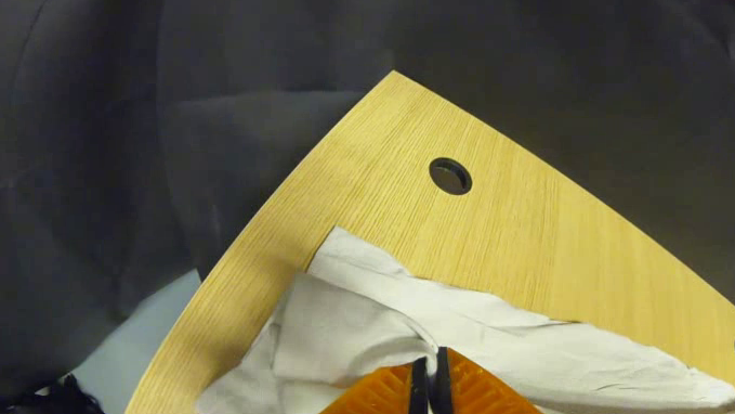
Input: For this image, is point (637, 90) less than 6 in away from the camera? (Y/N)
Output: N
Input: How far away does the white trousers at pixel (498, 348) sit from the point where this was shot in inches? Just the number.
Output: 10.9
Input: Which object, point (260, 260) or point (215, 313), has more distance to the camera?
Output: point (260, 260)
